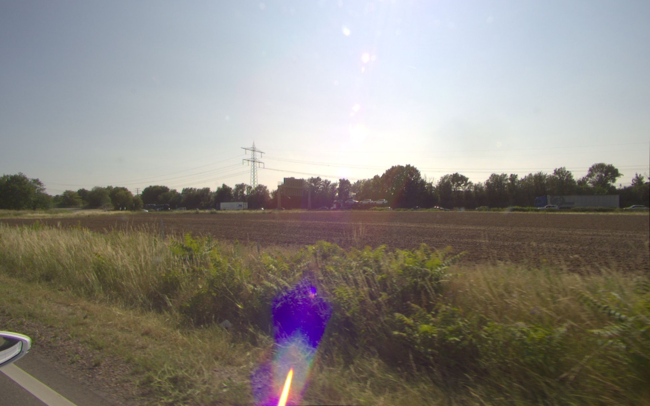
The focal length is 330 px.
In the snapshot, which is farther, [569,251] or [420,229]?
[420,229]

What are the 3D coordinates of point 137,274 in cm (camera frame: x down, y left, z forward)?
(135, 404, 716)

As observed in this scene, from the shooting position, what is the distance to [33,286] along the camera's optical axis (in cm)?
662

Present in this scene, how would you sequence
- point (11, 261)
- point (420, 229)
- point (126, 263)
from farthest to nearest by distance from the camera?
point (420, 229) → point (11, 261) → point (126, 263)

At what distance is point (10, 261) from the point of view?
9.62 m

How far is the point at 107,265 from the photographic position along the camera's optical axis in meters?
7.12

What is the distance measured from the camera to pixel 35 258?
8701mm

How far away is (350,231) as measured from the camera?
60.2 feet

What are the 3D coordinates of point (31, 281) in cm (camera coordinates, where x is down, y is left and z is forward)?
(163, 689, 778)

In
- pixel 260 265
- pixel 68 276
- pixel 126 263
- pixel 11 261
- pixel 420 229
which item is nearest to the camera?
pixel 260 265

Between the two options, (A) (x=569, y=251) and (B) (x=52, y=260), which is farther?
(A) (x=569, y=251)

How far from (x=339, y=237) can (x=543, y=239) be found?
8.95 metres

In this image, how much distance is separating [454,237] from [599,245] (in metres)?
5.26

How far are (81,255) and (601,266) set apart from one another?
42.6 ft

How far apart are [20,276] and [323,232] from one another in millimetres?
11688

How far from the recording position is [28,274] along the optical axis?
8.42 meters

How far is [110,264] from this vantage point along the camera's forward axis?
23.2ft

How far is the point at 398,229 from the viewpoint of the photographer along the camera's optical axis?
2041cm

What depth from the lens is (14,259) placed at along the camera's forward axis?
9429 mm

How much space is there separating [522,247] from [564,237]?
6035 millimetres

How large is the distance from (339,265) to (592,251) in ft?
32.8

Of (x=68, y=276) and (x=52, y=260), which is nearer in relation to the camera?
(x=68, y=276)

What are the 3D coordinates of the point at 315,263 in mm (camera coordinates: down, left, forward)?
(857, 165, 5465)
